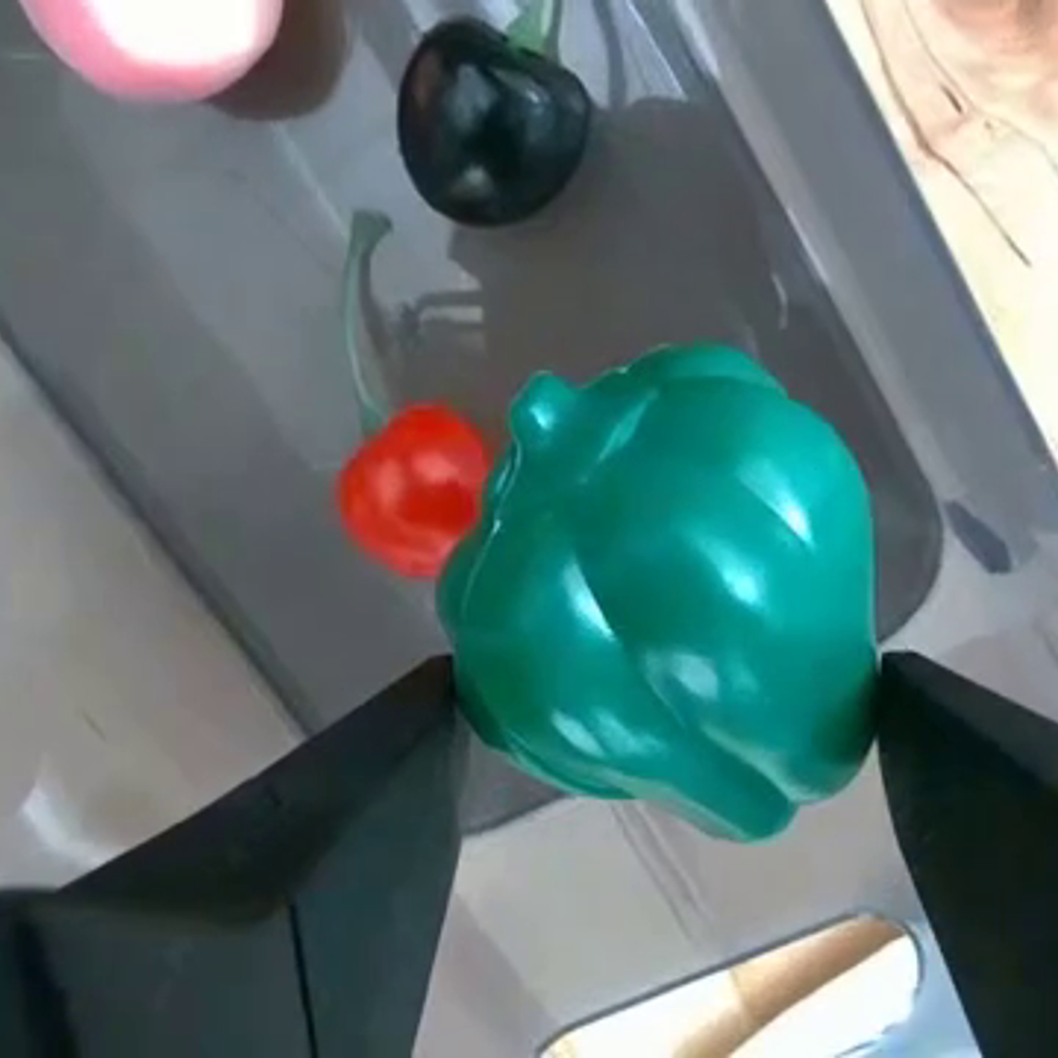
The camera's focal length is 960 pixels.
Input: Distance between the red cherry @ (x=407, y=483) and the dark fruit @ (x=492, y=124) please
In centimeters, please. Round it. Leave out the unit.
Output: 5
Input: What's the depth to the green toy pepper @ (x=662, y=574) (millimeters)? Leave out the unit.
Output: 87
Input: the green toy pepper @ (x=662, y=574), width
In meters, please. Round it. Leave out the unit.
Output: 0.04
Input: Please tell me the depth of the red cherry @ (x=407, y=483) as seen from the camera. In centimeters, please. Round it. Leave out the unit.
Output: 15
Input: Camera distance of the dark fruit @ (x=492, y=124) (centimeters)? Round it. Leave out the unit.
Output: 12
